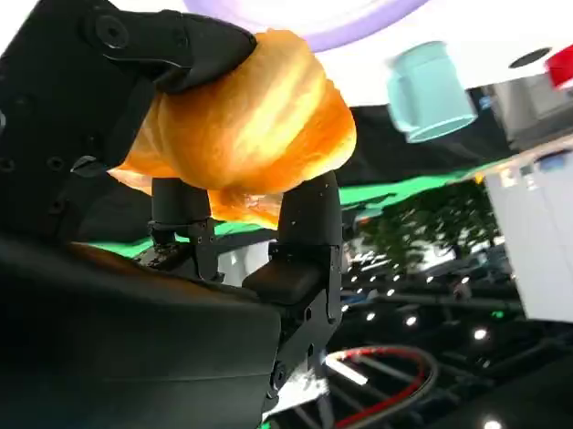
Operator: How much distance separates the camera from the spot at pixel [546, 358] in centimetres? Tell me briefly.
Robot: That's 337 cm.
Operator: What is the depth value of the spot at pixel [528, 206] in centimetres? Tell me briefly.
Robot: Estimated at 210 cm.
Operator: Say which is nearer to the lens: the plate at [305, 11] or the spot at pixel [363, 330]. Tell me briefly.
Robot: Should be the plate at [305, 11].
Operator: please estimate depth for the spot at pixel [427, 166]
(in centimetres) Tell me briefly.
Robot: Maybe 91 cm.
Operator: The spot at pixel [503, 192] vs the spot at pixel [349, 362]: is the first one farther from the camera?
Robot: no
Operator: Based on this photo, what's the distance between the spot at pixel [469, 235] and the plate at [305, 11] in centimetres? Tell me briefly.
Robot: They're about 387 cm apart.
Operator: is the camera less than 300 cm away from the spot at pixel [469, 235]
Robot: no
